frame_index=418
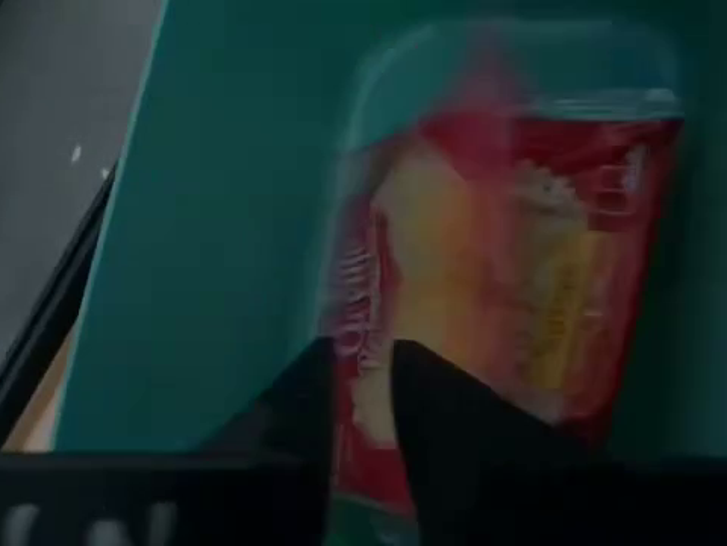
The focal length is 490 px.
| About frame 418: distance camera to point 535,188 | 7.3 inches. |
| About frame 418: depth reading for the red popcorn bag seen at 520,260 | 7.1 inches. |
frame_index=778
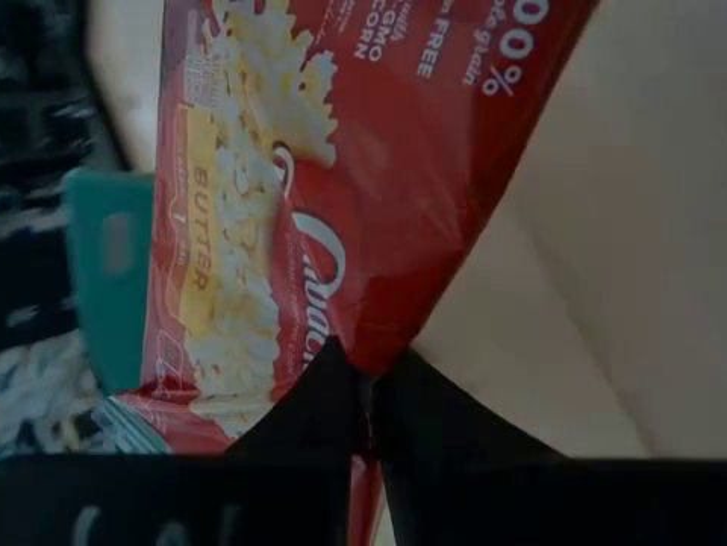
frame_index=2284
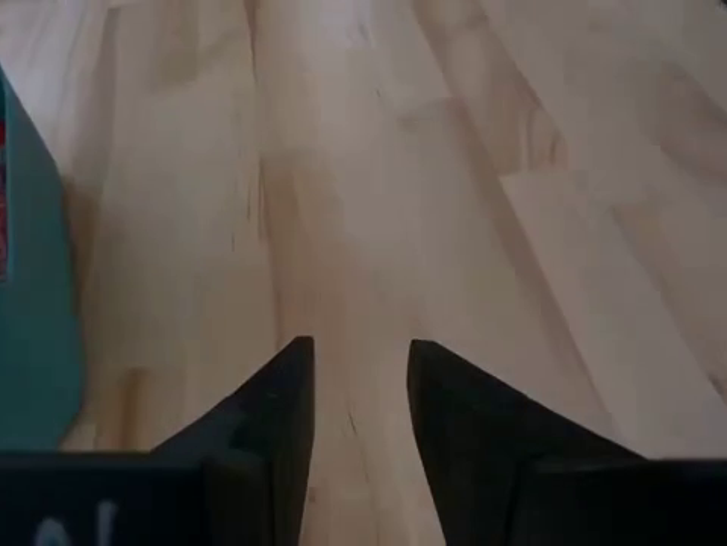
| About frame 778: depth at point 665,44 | 6.3 inches. |
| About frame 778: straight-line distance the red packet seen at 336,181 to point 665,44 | 5.1 inches. |
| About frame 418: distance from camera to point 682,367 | 6.3 inches. |
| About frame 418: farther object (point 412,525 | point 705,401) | Point 412,525. |
